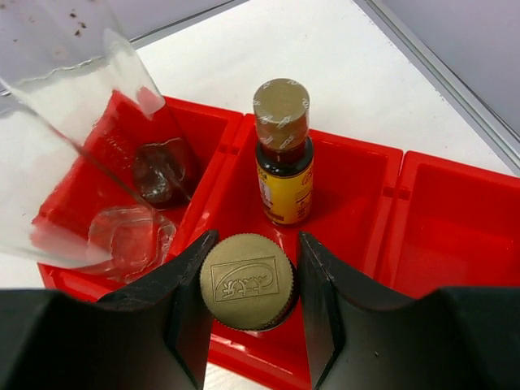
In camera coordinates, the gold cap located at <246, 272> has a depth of 0.09 m.
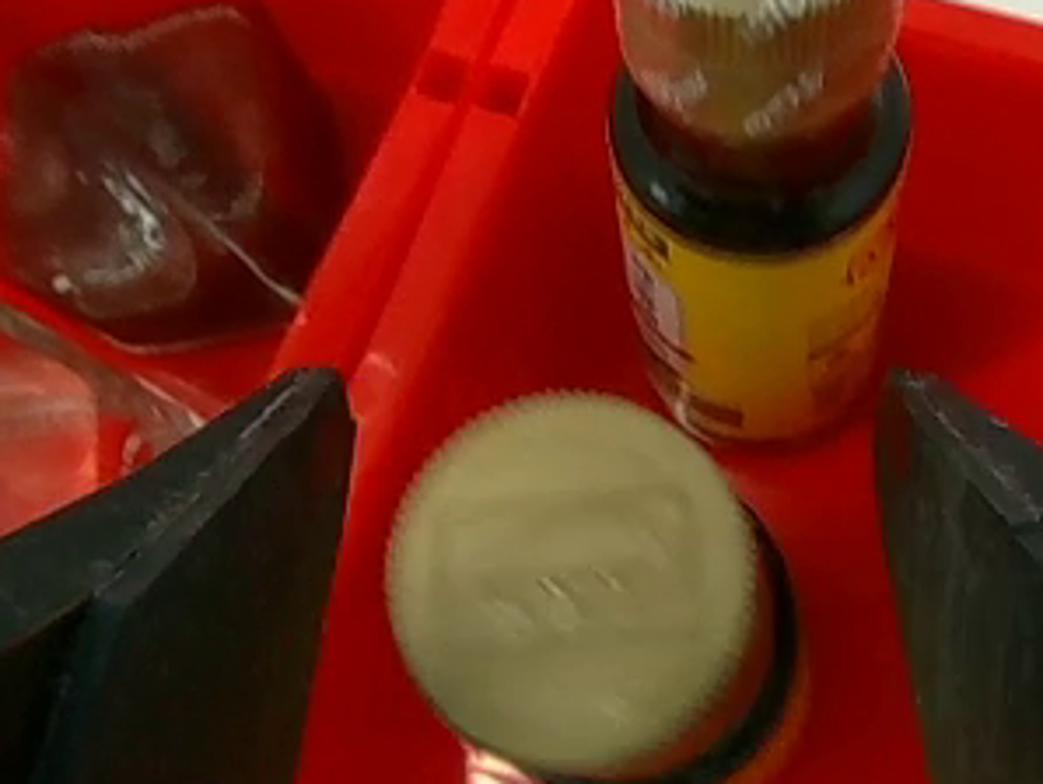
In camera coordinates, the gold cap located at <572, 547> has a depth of 0.10 m.
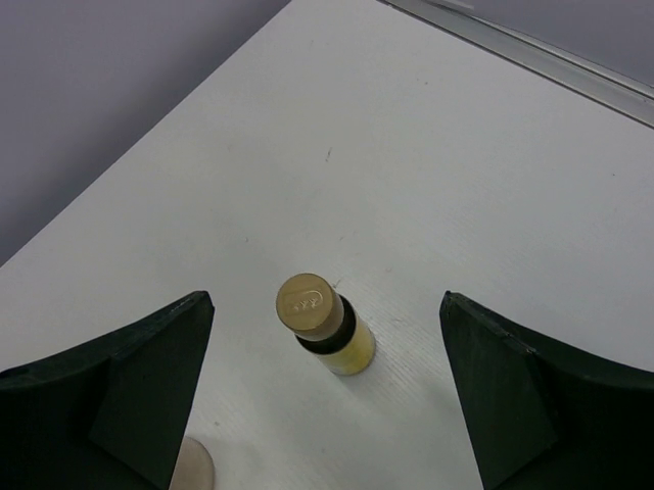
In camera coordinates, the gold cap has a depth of 0.18 m.
